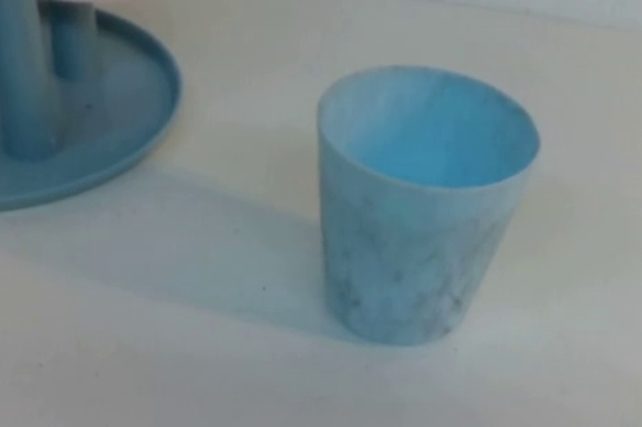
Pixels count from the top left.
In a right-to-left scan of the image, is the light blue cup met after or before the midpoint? before
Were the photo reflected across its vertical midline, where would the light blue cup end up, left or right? left
